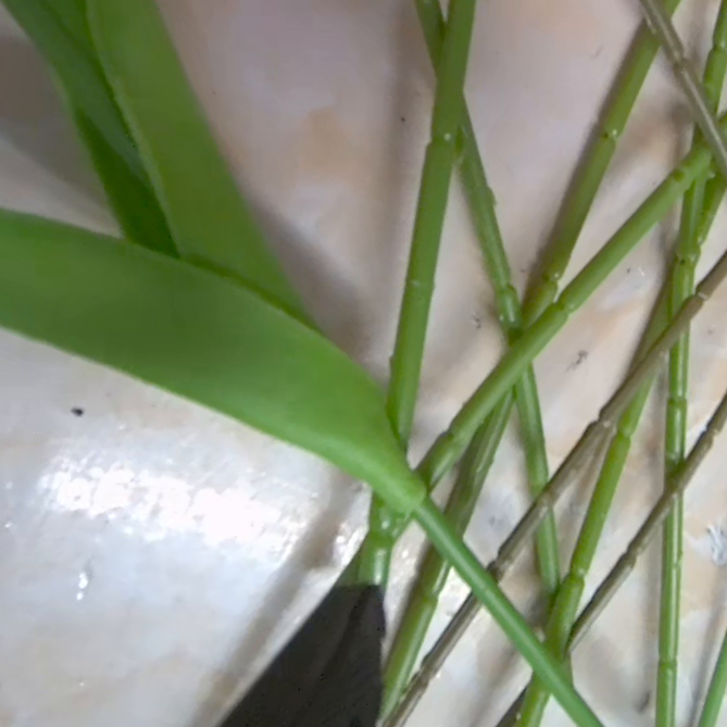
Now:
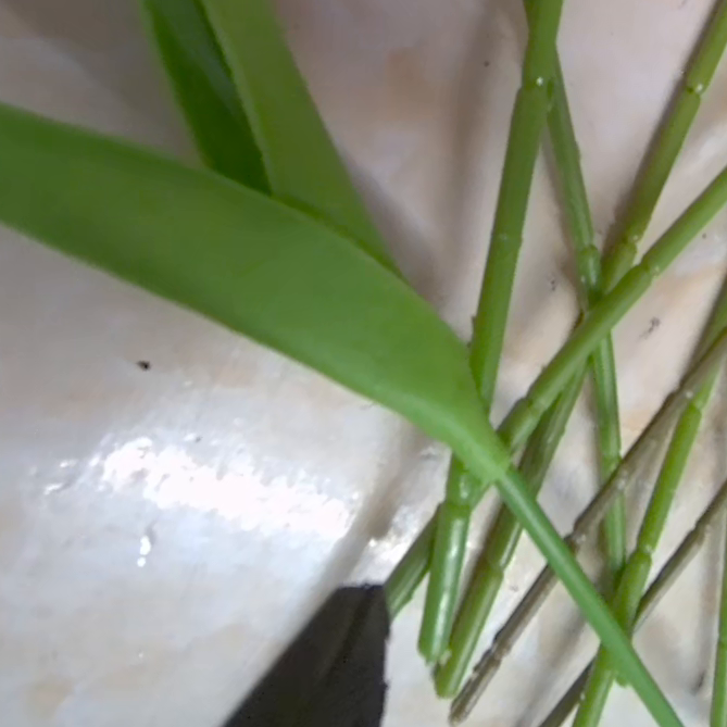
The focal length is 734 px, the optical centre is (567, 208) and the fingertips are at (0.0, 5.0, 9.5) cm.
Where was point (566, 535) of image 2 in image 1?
[489, 563]
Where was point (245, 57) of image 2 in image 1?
[151, 132]
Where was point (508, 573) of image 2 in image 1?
[441, 598]
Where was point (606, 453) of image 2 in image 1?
[535, 481]
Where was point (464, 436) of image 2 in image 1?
[379, 473]
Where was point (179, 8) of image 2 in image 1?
[90, 90]
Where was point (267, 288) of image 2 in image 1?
[178, 343]
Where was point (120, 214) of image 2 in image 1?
[32, 283]
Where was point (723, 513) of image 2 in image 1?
[656, 535]
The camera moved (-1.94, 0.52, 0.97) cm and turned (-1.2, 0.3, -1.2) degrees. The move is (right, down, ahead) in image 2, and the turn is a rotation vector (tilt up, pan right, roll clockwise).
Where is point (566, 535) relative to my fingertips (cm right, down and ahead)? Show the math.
Same point in image 1: (489, 563)
Lens distortion: small
With the camera's turn undone = (489, 563) rotated by (1.2, -0.3, 1.2) degrees = (479, 543)
Shift in x = 479 - 566 = -87 px
Pixels from centre = 479 - 567 = -88 px
Depth = (focal length · move right - pixels from centre · move ahead) / shift = (734 · (-1.94) - (-88) · 0.97) / (-87) = (-1423.96 - (-85.36)) / (-87) = -1338.6 / (-87) = 15.4 cm
Right of the camera ≈ 0.0 cm
Down from the camera ≈ 6.4 cm
Offset = (right, down, depth) - fingertips = (0.0, 6.4, 15.4) - (0.0, 5.0, 9.5) = (0.0, 1.4, 5.9) cm
Between the fingers? no
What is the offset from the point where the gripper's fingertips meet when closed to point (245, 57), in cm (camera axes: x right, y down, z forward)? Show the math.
Same point in image 1: (151, 132)
Lens distortion: small
With the camera's turn undone = (151, 132) rotated by (1.2, -0.3, 1.2) degrees = (147, 107)
Shift in x = 147 - 245 = -98 px
Pixels from centre = 147 - 567 = -420 px
Depth = (focal length · move right - pixels from centre · move ahead) / shift = (734 · (-1.94) - (-420) · 0.97) / (-98) = (-1423.96 - (-407.4)) / (-98) = -1016.56 / (-98) = 10.4 cm
Right of the camera = (x - centre x) · depth / focal length = (245 - 567) · 10.4 / 734 = -4.6 cm
Down from the camera = (y - centre y) · depth / focal length = (57 - 208) · 10.4 / 734 = -2.1 cm
Offset = (right, down, depth) - fingertips = (-4.6, -2.1, 10.4) - (0.0, 5.0, 9.5) = (-4.6, -7.1, 0.9) cm
Between the fingers? no
